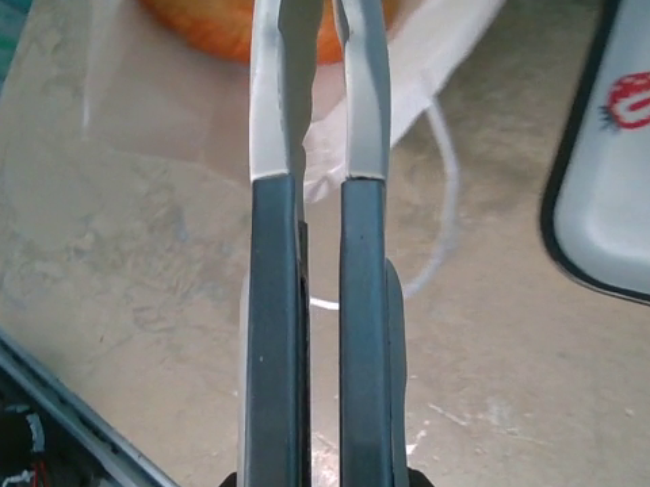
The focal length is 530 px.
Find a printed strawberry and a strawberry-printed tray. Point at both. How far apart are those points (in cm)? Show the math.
Printed strawberry: at (639, 96), depth ≈ 28.3 cm
Strawberry-printed tray: at (646, 202), depth ≈ 27.8 cm
Offset in the image plane ≈ 5.8 cm
Depth offset = 28.3 − 27.8 = 0.5 cm
Straight-line distance = √(offset in the image plane² + depth offset²) = √(5.8² + 0.5²) = 5.8 cm
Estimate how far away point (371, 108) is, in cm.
9.0
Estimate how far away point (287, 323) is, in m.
0.082
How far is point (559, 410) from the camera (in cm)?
29.3
